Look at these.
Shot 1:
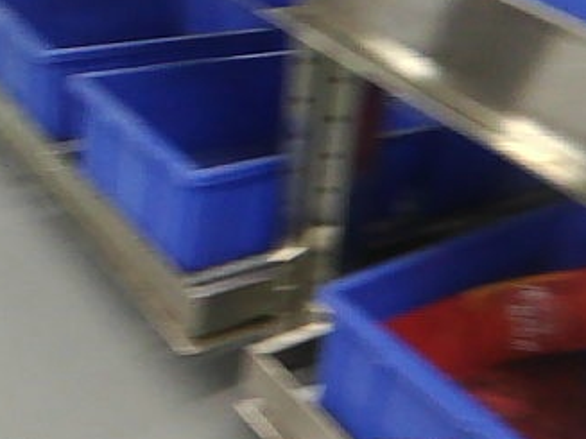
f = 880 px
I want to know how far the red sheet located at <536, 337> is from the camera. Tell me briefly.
Estimated at 1.08 m.
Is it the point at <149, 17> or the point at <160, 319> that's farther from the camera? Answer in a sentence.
The point at <149, 17> is more distant.
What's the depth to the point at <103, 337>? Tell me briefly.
Close to 1.57 m.
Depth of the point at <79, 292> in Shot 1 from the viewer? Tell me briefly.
Roughly 1.66 m.
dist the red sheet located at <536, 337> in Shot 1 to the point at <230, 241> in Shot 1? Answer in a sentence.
The distance is about 0.42 m.
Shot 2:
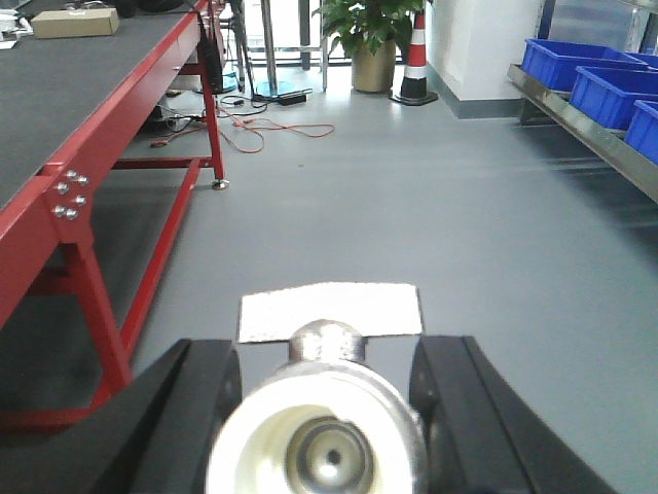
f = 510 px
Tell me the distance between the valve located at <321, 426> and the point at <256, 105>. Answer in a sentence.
It's about 3.08 m.
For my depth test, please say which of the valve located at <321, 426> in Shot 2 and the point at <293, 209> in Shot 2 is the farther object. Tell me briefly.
Farther: the point at <293, 209> in Shot 2
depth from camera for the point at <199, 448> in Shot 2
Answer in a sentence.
It's roughly 0.09 m from the lens.
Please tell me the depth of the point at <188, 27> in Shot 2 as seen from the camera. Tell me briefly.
Depth: 1.72 m.
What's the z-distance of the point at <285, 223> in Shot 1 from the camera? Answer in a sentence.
It's 1.27 m away.
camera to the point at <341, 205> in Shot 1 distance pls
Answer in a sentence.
The camera is 1.13 m from the point at <341, 205> in Shot 1.
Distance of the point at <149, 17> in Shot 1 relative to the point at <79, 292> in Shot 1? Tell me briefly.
Estimated: 0.59 m.
